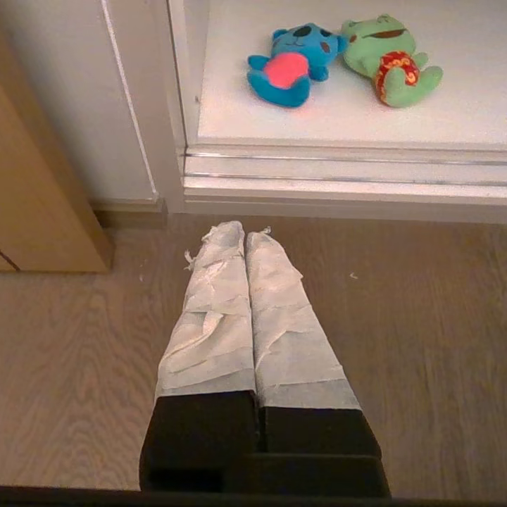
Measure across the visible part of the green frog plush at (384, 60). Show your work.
Physical size: about 10.5 cm
Endpoints: (367, 76), (411, 35)
Size in the image = sqrt((411 - 367)^2 + (76 - 35)^2) = 60 px
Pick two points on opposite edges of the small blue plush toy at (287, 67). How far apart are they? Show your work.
Physical size: about 16.3 cm
Endpoints: (260, 96), (324, 29)
Size in the image = sqrt((324 - 260)^2 + (96 - 29)^2) = 93 px
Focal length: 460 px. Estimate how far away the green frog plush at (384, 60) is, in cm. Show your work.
Depth = focal length * physical size / size in the image = 460 * 10.5 / 60 = 80.5 cm
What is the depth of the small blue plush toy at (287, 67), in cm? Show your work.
Depth = focal length * physical size / size in the image = 460 * 16.3 / 93 = 80.6 cm
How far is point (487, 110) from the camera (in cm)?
81.6
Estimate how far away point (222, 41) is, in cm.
93.1
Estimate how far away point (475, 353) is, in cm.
72.0
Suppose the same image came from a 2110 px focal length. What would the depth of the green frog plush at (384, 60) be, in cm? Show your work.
Depth = focal length * physical size / size in the image = 2110 * 10.5 / 60 = 369.2 cm
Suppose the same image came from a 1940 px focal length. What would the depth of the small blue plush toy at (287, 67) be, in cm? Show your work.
Depth = focal length * physical size / size in the image = 1940 * 16.3 / 93 = 340.0 cm
